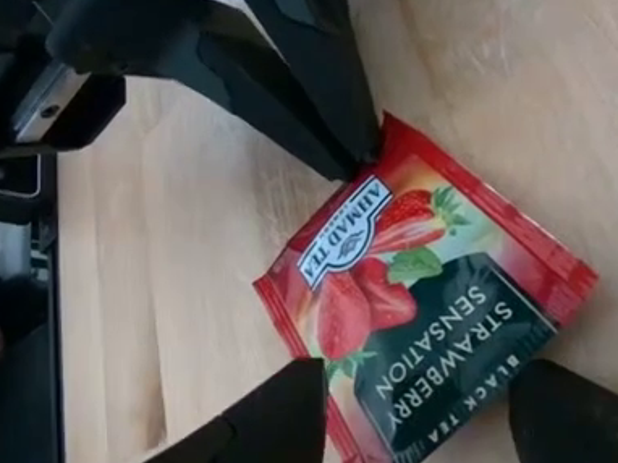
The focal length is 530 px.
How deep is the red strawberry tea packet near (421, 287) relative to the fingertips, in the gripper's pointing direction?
approximately 16mm
